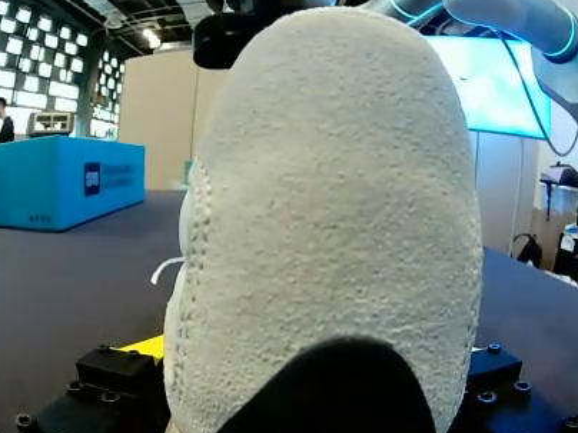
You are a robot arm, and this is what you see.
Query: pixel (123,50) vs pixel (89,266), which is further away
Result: pixel (123,50)
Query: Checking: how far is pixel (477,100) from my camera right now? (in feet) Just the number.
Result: 5.0
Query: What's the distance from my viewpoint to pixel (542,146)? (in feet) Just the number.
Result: 7.0
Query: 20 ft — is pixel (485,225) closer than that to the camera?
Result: yes
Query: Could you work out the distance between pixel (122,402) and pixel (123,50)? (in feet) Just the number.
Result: 24.5
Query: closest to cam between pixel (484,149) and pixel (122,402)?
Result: pixel (122,402)
